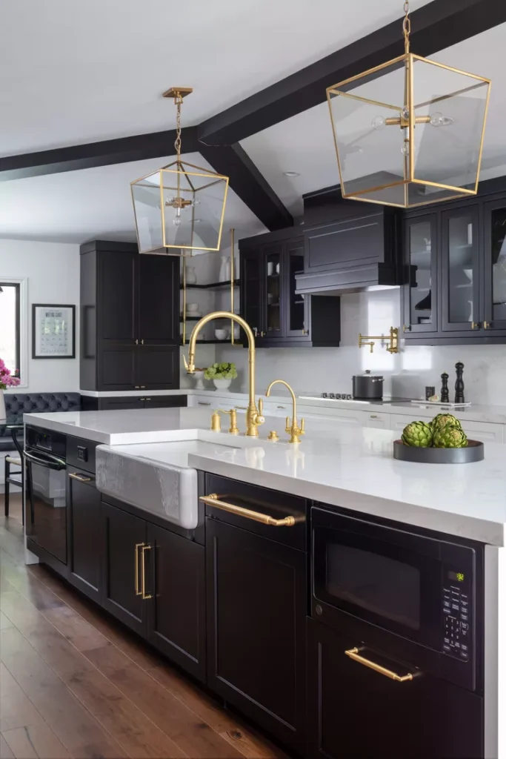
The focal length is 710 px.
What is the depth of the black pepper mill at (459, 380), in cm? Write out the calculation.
Opposite edges: (459, 361), (459, 403)
Real size ≈ 30.4 cm
Apparent size = 403 - 361 = 42 px
Depth = focal length · real size / apparent size = 710 · 30.4 / 42 = 513.9 cm
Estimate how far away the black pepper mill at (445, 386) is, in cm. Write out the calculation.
Opposite edges: (444, 372), (444, 402)
Real size ≈ 22.1 cm
Apparent size = 402 - 372 = 30 px
Depth = focal length · real size / apparent size = 710 · 22.1 / 30 = 523.0 cm
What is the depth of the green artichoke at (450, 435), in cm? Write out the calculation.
Opposite edges: (433, 438), (467, 438)
Real size ≈ 11.1 cm
Apparent size = 467 - 433 = 34 px
Depth = focal length · real size / apparent size = 710 · 11.1 / 34 = 231.8 cm
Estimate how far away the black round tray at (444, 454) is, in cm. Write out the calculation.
Opposite edges: (393, 451), (484, 451)
Real size ≈ 29.5 cm
Apparent size = 484 - 393 = 91 px
Depth = focal length · real size / apparent size = 710 · 29.5 / 91 = 230.2 cm
